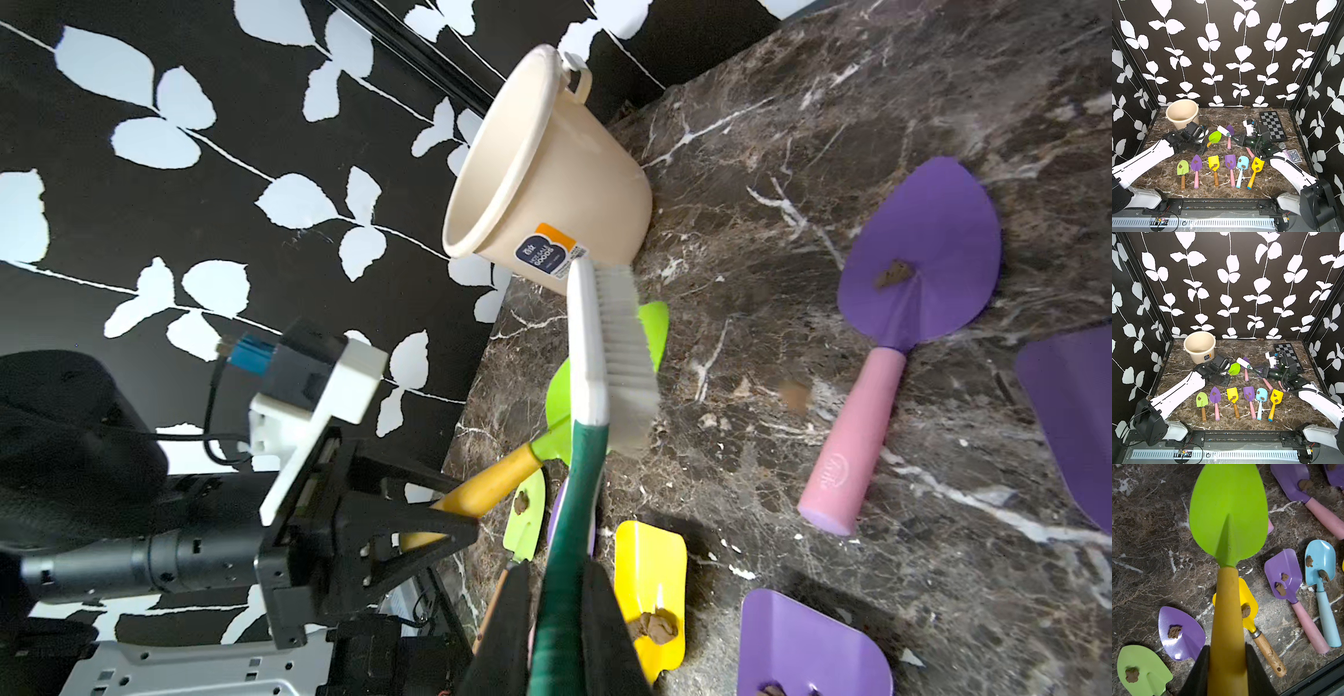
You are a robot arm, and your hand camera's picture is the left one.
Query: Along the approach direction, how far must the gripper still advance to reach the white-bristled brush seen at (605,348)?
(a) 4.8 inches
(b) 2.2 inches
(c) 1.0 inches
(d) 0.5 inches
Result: b
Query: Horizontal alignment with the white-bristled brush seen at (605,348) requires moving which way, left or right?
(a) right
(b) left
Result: a
